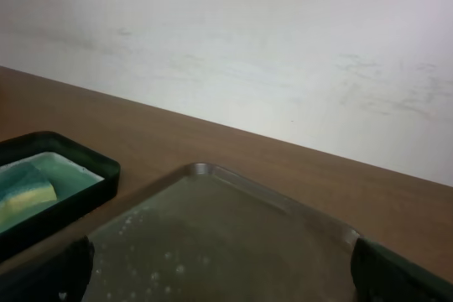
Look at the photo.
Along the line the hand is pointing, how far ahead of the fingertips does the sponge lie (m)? 0.197 m
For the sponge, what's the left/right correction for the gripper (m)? 0.265 m left
